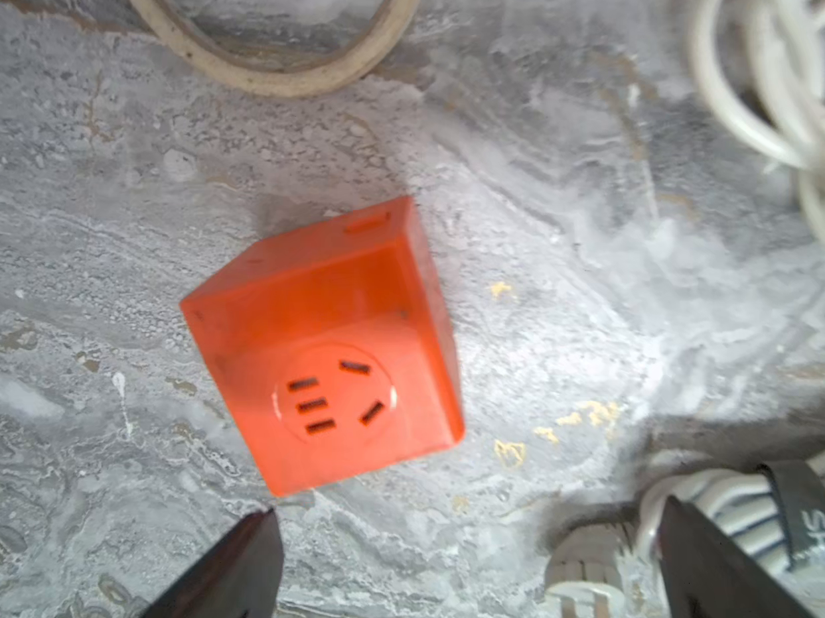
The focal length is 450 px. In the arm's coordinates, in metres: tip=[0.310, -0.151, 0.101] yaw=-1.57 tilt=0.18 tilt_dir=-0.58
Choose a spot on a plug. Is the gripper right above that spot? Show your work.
Plug: pixel (584, 579)
Spot straight below the gripper: (458, 430)
Error right in the image ~ 0.054 m
Error up in the image ~ -0.096 m
Image right, in the arm's axes = (cos(yaw), sin(yaw)) = (cos(-1.57), sin(-1.57)) = (0.001, -1.000)
Image up, in the arm's axes = (-sin(yaw), cos(yaw)) = (1.000, 0.001)
Move = error right * image right + error up * image up = 0.054 * (0.001, -1.000) + (-0.096) * (1.000, 0.001) = (-0.096, -0.054) m
Target = tip + move = (0.310, -0.151) + (-0.096, -0.054) = (0.214, -0.205) m
Distance to move = sqrt((-0.096)**2 + (-0.054)**2) = 0.110 m
Lined up (within 0.02 m)? 0.110 >= 0.02, so no
